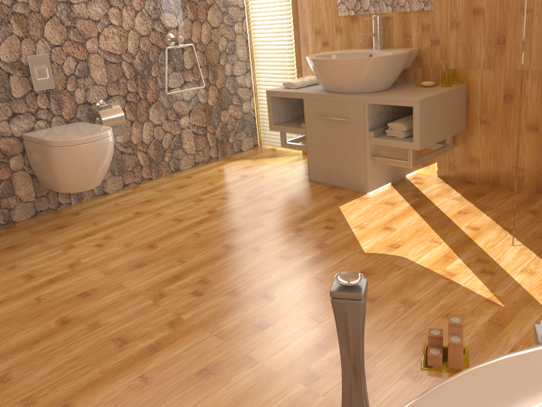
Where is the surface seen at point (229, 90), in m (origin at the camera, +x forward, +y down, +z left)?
(4.21, -0.86, 0.31)

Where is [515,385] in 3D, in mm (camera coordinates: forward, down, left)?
(577, 189, -253)

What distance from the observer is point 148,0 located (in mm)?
3609

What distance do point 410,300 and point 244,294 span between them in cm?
65

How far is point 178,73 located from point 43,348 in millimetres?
2349

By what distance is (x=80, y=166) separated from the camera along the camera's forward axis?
301cm

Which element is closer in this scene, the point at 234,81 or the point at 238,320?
the point at 238,320

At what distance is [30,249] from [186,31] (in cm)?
184

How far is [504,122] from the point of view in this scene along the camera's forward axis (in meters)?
3.04

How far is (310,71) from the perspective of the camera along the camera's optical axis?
3.93 meters

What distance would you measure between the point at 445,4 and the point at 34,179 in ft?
8.46

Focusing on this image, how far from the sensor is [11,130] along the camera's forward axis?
317cm

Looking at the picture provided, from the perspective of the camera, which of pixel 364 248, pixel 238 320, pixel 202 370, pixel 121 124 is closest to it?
pixel 202 370

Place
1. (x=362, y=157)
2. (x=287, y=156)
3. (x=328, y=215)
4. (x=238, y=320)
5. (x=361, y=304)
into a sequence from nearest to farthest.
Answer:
1. (x=361, y=304)
2. (x=238, y=320)
3. (x=328, y=215)
4. (x=362, y=157)
5. (x=287, y=156)

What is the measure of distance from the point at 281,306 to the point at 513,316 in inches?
32.4

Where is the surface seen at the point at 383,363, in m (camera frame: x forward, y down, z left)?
(1.74, 0.50, -0.35)

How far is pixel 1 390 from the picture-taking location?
1794 mm

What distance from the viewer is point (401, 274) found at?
229cm

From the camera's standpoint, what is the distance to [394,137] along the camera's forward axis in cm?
306

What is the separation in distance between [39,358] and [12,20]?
2.00 meters

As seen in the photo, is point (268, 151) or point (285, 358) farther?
point (268, 151)

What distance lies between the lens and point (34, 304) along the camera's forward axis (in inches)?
91.7
